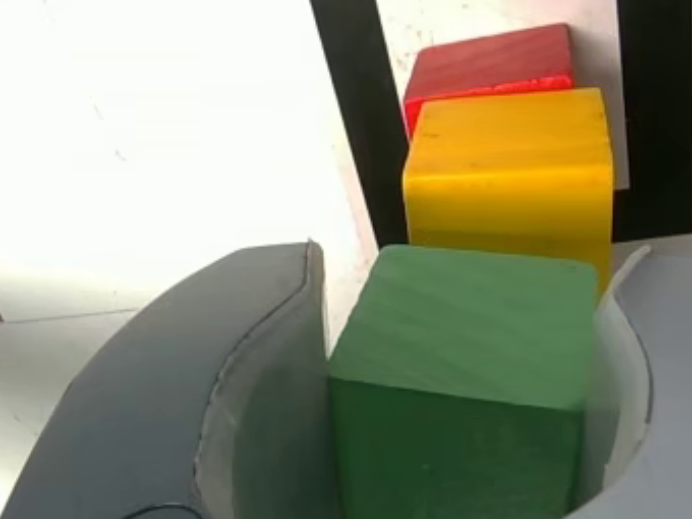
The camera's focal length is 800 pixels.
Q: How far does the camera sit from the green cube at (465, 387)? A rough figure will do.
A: Its depth is about 11 centimetres.
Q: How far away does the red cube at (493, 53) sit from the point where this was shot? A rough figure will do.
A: 21 centimetres or so.
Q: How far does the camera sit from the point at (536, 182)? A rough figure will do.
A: I'd estimate 16 centimetres.
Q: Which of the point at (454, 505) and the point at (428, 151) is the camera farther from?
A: The point at (428, 151) is deeper.
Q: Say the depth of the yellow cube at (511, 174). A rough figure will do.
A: Depth: 16 centimetres.
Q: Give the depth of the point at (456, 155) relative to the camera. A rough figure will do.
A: Looks like 17 centimetres.
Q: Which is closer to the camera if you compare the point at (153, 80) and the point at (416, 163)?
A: The point at (416, 163) is in front.
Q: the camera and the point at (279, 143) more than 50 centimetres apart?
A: no
